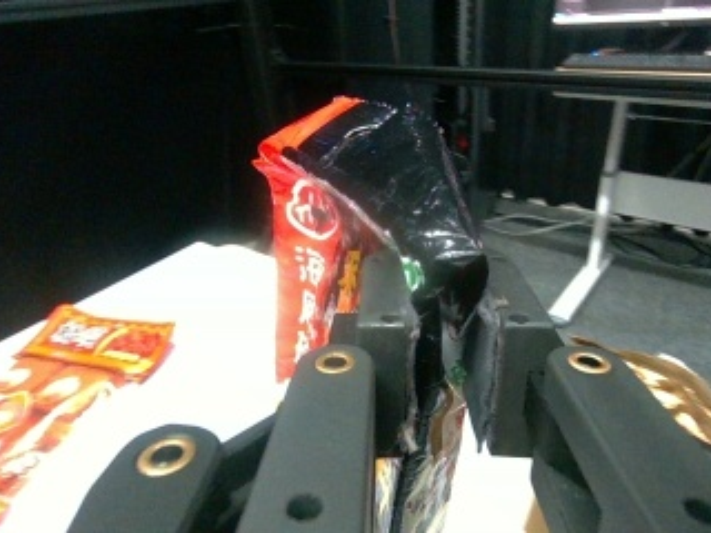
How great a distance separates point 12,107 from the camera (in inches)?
42.27

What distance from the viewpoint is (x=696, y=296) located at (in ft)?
5.12

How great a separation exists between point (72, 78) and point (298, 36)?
0.65m

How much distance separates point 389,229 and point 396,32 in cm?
154.8

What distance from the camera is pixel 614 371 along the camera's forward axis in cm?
6.6

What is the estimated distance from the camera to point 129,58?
4.133 ft

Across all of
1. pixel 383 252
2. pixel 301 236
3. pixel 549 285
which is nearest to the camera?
pixel 383 252

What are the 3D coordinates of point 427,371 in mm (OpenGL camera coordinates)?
(14, -20, -89)

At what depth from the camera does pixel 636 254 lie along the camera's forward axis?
1.82 m

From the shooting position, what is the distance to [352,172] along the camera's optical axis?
0.11 metres

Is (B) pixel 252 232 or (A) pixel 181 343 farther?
(B) pixel 252 232

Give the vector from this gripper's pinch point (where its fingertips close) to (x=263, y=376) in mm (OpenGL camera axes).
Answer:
(-114, -111, -412)

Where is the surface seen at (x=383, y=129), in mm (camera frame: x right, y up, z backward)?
(7, 36, -126)

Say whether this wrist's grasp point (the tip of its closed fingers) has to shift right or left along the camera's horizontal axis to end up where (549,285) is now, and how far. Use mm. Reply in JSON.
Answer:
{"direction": "right", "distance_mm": 685}

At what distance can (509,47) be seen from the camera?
1.98 m

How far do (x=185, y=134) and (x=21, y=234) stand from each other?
520 mm

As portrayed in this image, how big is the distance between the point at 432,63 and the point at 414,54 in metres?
0.09

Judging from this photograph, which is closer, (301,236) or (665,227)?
(301,236)

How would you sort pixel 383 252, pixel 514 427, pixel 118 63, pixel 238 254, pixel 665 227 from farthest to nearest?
1. pixel 665 227
2. pixel 118 63
3. pixel 238 254
4. pixel 383 252
5. pixel 514 427

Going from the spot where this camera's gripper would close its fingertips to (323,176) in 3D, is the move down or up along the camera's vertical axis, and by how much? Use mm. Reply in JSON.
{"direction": "up", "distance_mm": 27}

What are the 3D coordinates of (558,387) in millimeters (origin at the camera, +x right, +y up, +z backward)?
(28, -17, -66)

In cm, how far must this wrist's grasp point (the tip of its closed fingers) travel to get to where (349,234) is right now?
2.7

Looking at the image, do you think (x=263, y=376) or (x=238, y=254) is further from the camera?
(x=238, y=254)

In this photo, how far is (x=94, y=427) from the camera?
0.48 m

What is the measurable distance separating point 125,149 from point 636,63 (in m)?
1.26

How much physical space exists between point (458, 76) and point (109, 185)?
0.93 metres

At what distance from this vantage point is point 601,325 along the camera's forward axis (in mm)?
1488
